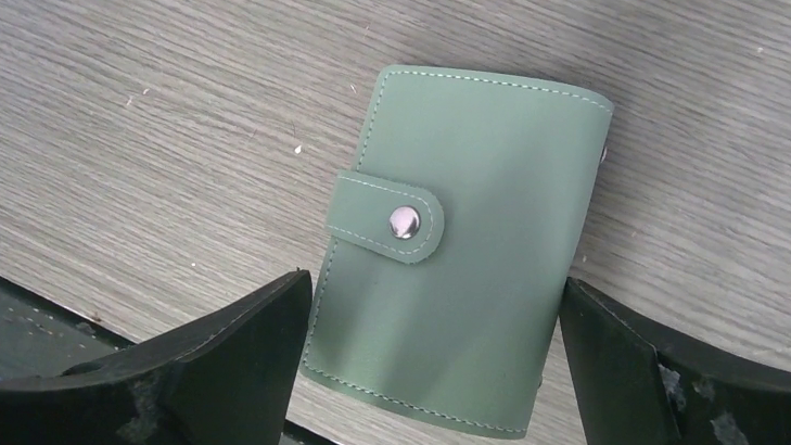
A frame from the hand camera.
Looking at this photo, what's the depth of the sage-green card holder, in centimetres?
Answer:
The camera is 14cm from the sage-green card holder.
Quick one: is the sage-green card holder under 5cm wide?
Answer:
no
